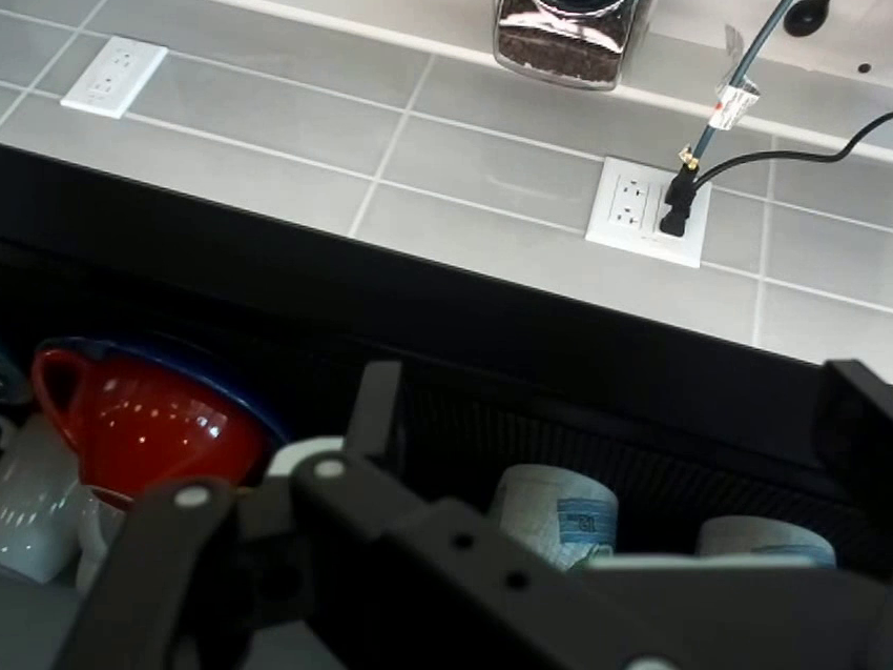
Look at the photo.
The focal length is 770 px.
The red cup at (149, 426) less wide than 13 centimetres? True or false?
True.
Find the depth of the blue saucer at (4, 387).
45.0 centimetres.
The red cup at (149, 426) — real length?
10.3 centimetres.
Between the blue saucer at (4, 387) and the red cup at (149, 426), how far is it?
15.8 centimetres.
